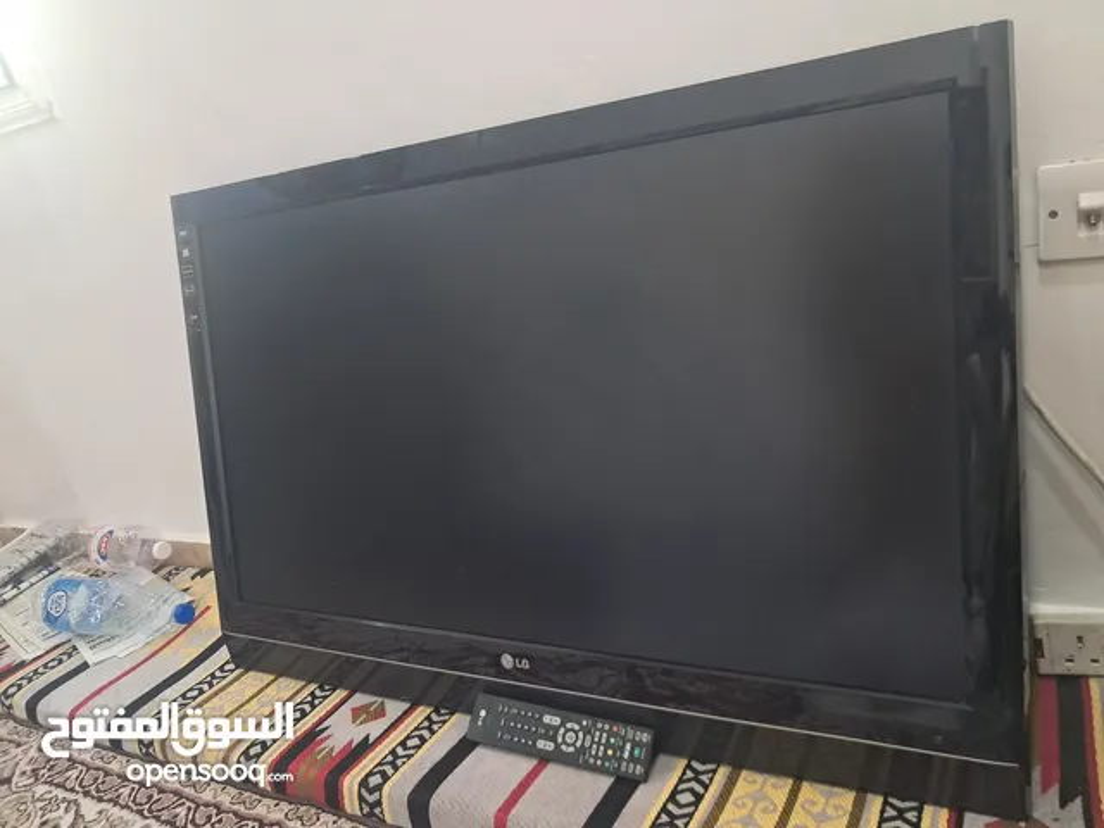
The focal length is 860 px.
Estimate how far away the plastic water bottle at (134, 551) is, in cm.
159.2
